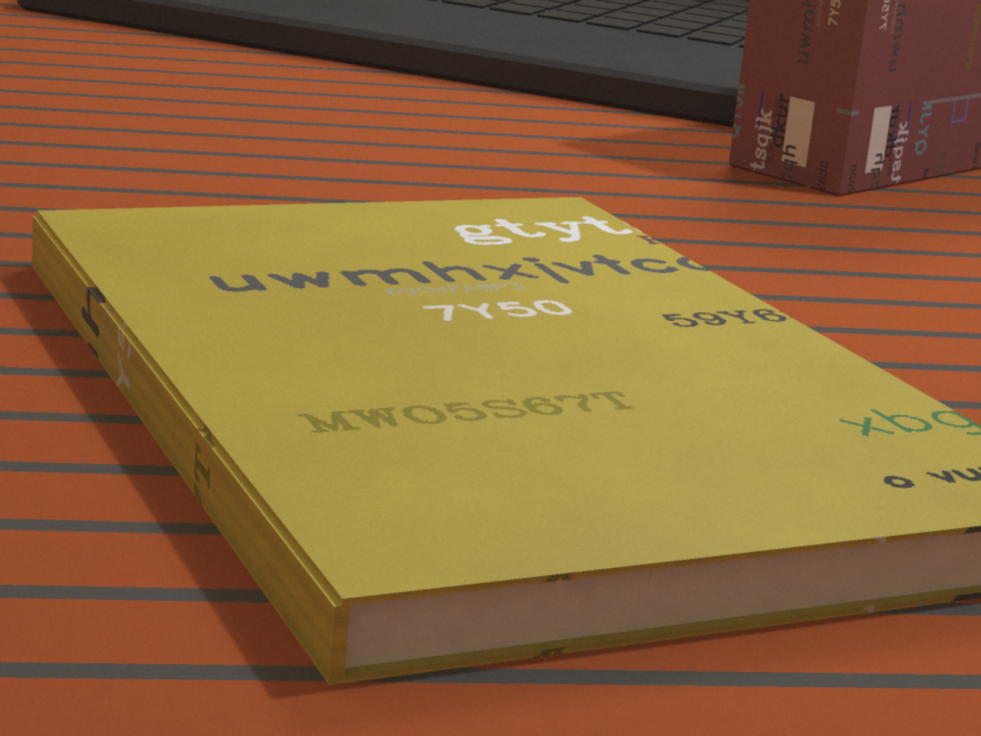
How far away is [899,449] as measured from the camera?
0.993 ft

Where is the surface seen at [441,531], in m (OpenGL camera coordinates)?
(-0.007, -0.022, -0.258)

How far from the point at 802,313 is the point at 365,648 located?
194 mm

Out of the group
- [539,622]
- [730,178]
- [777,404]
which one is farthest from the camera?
[730,178]

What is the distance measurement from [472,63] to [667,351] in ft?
0.987

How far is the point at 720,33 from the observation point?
0.692 meters

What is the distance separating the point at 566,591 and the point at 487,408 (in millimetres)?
58

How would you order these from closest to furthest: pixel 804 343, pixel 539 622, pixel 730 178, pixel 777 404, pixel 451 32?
pixel 539 622 → pixel 777 404 → pixel 804 343 → pixel 730 178 → pixel 451 32

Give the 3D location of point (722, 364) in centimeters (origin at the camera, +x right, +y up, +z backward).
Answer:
(4.1, 0.1, -33.6)

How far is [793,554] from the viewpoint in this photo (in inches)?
10.48

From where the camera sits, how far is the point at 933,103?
0.539 metres

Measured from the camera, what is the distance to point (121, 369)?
0.330 meters

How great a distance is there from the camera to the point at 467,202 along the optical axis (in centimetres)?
42.9

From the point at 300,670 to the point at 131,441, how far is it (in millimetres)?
80

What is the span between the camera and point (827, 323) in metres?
0.406

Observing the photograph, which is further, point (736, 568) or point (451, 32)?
point (451, 32)

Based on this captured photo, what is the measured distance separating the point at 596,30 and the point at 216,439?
42.5 cm

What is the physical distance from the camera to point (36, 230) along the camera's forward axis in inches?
15.31

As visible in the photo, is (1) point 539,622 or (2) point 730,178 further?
(2) point 730,178

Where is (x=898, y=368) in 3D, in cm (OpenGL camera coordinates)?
(8.1, 0.0, -38.1)

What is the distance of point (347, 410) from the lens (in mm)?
298

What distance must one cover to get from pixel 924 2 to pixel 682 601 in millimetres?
305
